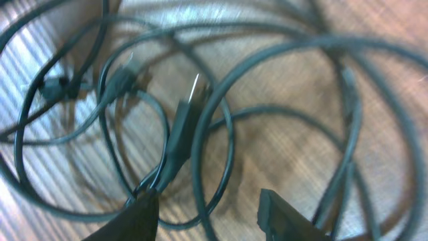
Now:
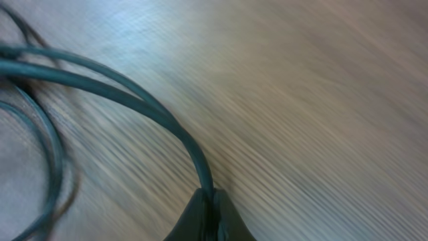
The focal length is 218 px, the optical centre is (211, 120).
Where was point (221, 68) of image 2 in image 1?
out of view
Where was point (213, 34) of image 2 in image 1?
out of view
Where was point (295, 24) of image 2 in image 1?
out of view
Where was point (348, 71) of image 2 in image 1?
out of view
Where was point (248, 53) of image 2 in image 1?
out of view
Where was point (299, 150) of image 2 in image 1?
out of view
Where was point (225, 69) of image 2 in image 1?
out of view
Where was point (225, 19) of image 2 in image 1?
out of view
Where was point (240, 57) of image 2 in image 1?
out of view
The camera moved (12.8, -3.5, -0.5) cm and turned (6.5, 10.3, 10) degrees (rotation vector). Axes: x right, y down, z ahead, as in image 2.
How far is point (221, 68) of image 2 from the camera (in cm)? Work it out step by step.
Match in image 1: out of view, so can't triangulate
Depth ≈ 11.2 cm
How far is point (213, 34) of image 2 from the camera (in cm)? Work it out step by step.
Match in image 1: out of view, so can't triangulate
Depth ≈ 11.3 cm
